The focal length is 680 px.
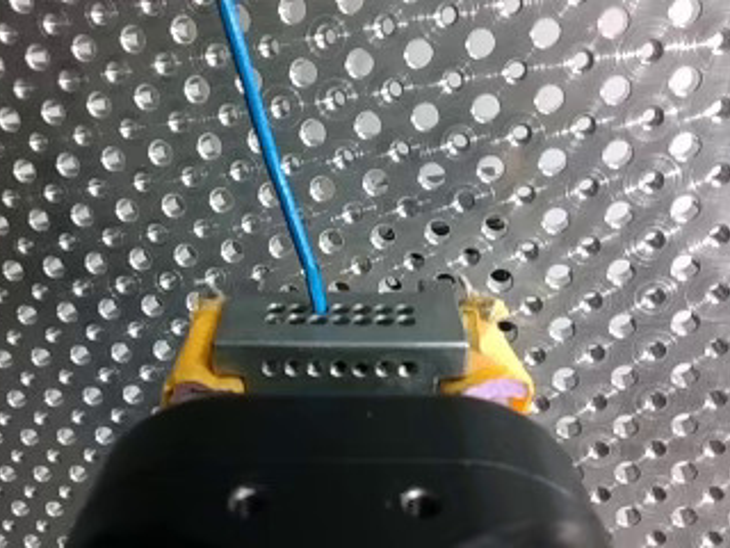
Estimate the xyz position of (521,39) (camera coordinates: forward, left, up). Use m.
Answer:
(0.218, -0.049, 0.073)

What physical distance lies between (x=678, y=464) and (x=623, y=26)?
15.7 centimetres

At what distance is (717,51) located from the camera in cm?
21.0

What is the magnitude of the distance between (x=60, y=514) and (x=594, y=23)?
0.309 m

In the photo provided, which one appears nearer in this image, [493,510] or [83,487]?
[493,510]

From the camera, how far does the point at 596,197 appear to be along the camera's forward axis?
23.0 centimetres

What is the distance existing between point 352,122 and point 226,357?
135 mm

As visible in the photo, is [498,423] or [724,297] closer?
[498,423]

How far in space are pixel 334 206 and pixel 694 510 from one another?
0.177 m

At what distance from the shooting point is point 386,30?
0.734 feet

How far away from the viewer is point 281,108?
0.786ft

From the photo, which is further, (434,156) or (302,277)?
(302,277)

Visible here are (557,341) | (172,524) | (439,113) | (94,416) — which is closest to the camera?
(172,524)

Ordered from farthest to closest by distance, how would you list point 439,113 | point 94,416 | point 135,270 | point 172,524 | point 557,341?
1. point 94,416
2. point 135,270
3. point 557,341
4. point 439,113
5. point 172,524

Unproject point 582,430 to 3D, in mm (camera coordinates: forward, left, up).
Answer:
(260, -82, -59)

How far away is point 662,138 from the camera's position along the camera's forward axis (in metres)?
0.221

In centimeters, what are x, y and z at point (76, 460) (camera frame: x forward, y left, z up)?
(30.9, 13.3, -8.5)

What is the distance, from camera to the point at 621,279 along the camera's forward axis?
23.8 cm

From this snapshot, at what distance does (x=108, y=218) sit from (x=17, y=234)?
0.043 m

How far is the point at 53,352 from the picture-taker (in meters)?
0.292

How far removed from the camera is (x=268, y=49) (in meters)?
0.233

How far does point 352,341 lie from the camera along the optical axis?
118mm

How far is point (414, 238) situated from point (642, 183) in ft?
0.251
